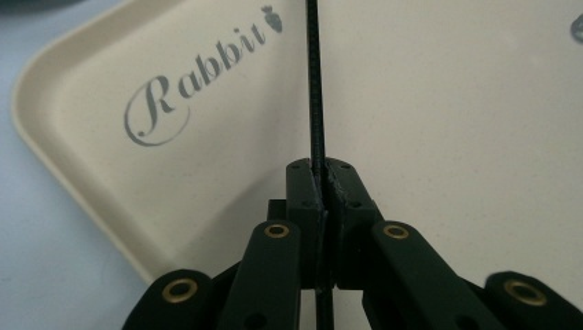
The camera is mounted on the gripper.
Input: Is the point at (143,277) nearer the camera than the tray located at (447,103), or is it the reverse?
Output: point at (143,277)
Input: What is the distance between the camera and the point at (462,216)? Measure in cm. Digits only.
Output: 13.5
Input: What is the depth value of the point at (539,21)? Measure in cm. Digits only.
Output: 18.4
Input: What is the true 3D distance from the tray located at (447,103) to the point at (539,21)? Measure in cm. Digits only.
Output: 9.6
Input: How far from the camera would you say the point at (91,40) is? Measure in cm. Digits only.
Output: 14.4
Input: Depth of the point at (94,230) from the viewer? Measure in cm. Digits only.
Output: 12.1
